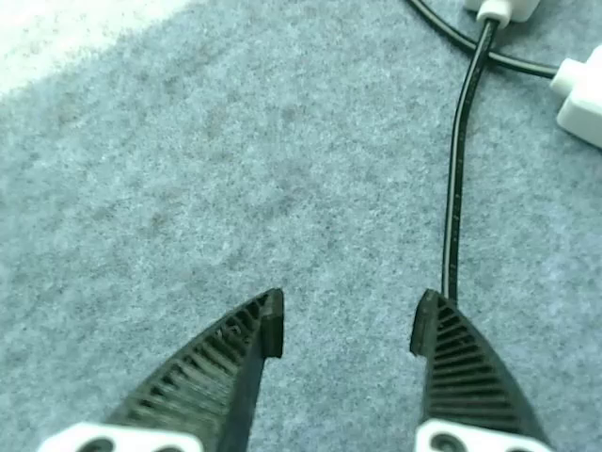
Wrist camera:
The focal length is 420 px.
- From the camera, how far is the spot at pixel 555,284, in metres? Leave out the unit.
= 0.146
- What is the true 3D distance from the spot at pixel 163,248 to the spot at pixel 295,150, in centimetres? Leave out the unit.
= 6.2
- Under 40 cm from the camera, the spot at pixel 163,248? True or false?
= true
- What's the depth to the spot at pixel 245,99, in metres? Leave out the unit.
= 0.171
